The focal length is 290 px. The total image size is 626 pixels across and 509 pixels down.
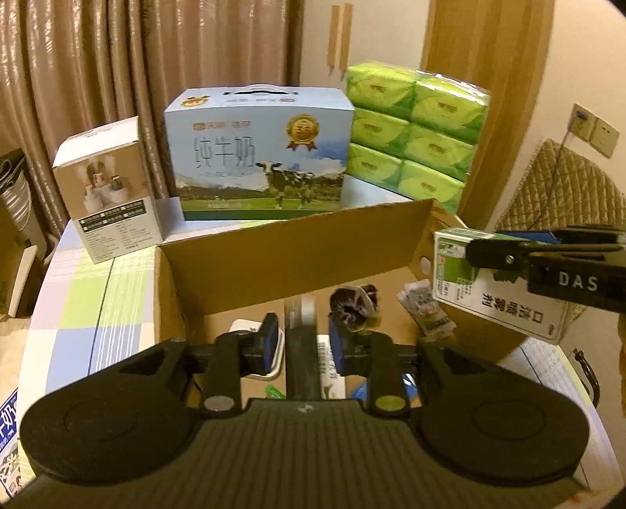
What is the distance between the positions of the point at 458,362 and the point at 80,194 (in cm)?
43.7

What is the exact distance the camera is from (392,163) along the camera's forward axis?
1.774 feet

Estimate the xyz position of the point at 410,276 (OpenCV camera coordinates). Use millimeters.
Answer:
(157, 40, 416)

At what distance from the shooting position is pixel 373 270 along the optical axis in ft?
1.317

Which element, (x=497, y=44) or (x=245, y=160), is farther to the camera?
(x=497, y=44)

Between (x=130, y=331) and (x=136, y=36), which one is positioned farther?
(x=136, y=36)

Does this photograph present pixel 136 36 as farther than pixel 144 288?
Yes

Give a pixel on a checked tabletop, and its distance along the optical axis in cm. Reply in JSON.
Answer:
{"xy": [98, 313], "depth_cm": 32.5}

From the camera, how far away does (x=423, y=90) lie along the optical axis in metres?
0.412

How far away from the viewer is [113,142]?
12.08 inches

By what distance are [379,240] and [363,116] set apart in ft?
0.940

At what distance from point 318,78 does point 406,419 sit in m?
1.119

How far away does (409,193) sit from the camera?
22.00 inches

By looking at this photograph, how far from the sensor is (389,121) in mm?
488

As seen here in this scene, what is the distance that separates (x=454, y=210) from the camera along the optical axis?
1.713 ft

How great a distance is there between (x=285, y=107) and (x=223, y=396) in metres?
0.375

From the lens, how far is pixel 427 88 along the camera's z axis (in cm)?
40.6

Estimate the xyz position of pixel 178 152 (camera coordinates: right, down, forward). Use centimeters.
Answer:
(-18.8, -14.3, 38.6)

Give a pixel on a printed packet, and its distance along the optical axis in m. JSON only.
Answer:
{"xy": [425, 313], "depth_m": 0.345}
